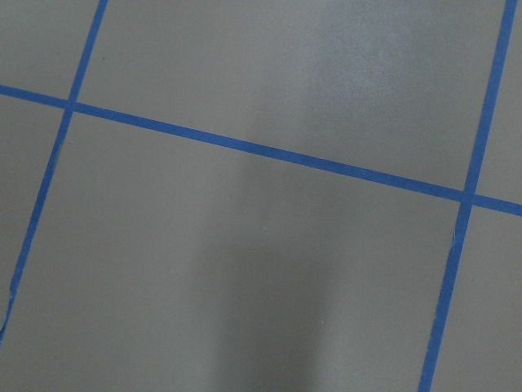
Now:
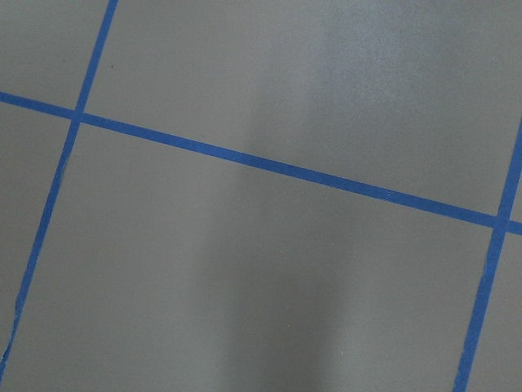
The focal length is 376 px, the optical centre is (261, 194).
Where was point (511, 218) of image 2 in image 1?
[477, 192]
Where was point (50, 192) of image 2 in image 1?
[44, 178]
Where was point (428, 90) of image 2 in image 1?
[399, 76]
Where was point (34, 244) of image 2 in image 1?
[29, 228]
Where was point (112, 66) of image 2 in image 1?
[103, 58]
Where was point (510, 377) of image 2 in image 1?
[480, 340]
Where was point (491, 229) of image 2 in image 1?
[459, 203]
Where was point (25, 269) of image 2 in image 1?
[20, 252]
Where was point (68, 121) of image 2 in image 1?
[62, 110]
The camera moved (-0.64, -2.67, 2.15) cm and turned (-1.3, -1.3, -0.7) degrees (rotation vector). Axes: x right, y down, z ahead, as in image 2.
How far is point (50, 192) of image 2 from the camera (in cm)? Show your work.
In image 1: (44, 178)
Lens distortion: small
Without the rotation = (44, 178) rotated by (1.3, 1.3, 0.7) degrees = (55, 167)
Shift in y = 167 - 192 = -25 px
Pixels from centre = 167 - 194 = -27 px
Depth = (focal length * move down - pixels from centre * move ahead) / shift = (376 * (-2.67) - (-27) * 2.15) / (-25) = (-1003.92 - (-58.05)) / (-25) = -945.87 / (-25) = 37.8 cm
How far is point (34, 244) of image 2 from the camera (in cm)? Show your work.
In image 1: (29, 228)
Lens distortion: small
Without the rotation = (29, 228) rotated by (1.3, 1.3, 0.7) degrees = (41, 216)
Shift in y = 216 - 244 = -28 px
Pixels from centre = 216 - 194 = 22 px
Depth = (focal length * move down - pixels from centre * move ahead) / shift = (376 * (-2.67) - 22 * 2.15) / (-28) = (-1003.92 - 47.3) / (-28) = -1051.22 / (-28) = 37.5 cm
